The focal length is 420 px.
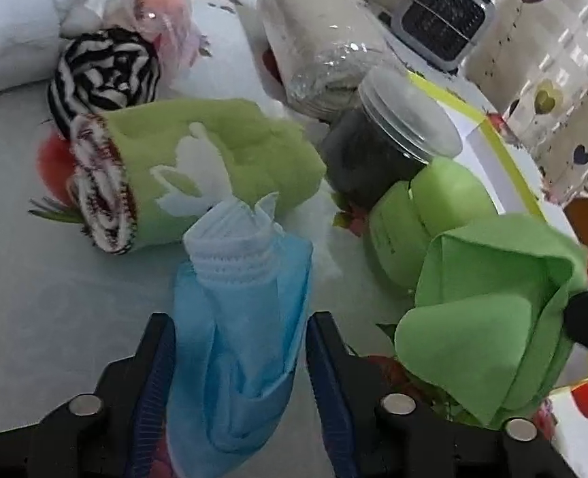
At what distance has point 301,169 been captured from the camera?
189mm

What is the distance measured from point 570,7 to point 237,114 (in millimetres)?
682

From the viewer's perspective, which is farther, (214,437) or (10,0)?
(10,0)

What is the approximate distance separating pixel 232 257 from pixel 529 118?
0.84 metres

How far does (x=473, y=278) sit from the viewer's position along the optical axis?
157 mm

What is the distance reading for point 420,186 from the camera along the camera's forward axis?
190 millimetres

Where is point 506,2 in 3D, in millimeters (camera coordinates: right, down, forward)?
(400, -412, 599)

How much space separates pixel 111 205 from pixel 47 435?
8.4 centimetres

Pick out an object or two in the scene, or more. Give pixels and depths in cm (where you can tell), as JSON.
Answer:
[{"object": "blue face mask", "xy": [239, 353]}, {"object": "dark jar", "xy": [382, 142], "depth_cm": 20.9}, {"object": "green container", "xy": [429, 217], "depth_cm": 18.4}, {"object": "grey cloth", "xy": [0, 33], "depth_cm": 12.6}, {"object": "green rolled towel", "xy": [211, 163], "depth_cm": 15.7}]

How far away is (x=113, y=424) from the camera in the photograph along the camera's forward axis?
0.07 metres

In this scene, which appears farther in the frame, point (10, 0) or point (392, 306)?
point (392, 306)

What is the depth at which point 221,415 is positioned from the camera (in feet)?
0.35

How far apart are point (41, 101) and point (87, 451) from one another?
0.17 meters

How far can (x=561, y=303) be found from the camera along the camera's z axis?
12.7 centimetres

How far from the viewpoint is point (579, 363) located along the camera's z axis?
26.4 centimetres

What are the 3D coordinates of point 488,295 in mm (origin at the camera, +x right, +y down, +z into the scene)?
(73, 22, 144)

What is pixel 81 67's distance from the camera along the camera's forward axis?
6.33 inches

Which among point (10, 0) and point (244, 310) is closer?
point (244, 310)
